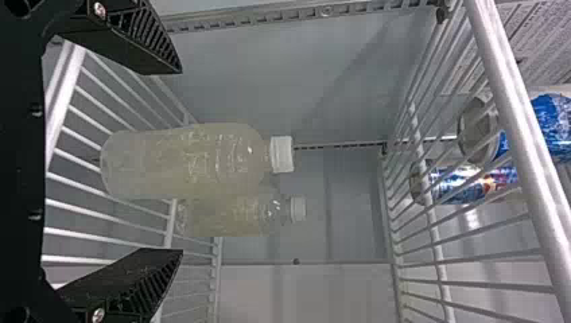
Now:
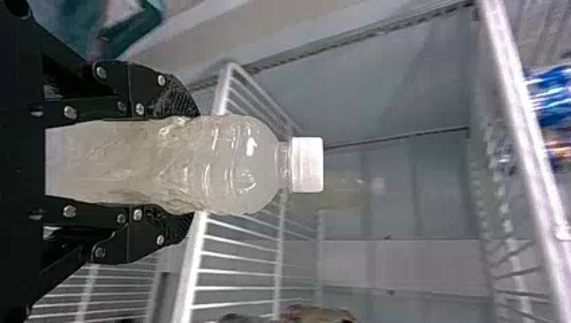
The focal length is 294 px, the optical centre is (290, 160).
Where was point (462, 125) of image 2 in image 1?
[379, 141]
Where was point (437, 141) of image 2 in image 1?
[353, 156]
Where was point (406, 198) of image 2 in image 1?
[318, 216]
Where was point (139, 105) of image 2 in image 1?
moved
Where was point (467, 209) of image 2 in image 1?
[379, 230]
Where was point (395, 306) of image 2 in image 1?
out of view
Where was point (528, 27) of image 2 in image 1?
[473, 46]
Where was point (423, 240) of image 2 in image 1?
[335, 265]
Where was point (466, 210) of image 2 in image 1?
[378, 231]
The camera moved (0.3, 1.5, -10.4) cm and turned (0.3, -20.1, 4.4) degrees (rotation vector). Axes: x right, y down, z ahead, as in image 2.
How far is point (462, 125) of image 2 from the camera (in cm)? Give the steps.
Match in image 1: (379, 141)
Lens distortion: small
Corrected for the turn = (379, 141) rotated by (-0.3, 20.1, -4.4) degrees = (509, 126)
Disparity in x = 509 − 462 = 47 px
Pixels from centre = 509 − 290 = 219 px
Depth = (focal length × move right − pixels from centre × move ahead) ÷ disparity = (294 × 0.3 − 219 × (-10.4)) ÷ 47 = (88.2 − (-2277.6)) ÷ 47 = 2365.8 ÷ 47 = 50.3 cm
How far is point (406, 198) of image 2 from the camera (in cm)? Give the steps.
Match in image 1: (318, 216)
Lens distortion: small
Corrected for the turn = (318, 216) rotated by (-0.3, 20.1, -4.4) degrees = (435, 217)
Disparity in x = 435 − 406 = 29 px
Pixels from centre = 435 − 290 = 145 px
Depth = (focal length × move right − pixels from centre × move ahead) ÷ disparity = (294 × 0.3 − 145 × (-10.4)) ÷ 29 = (88.2 − (-1508)) ÷ 29 = 1596.2 ÷ 29 = 55.0 cm
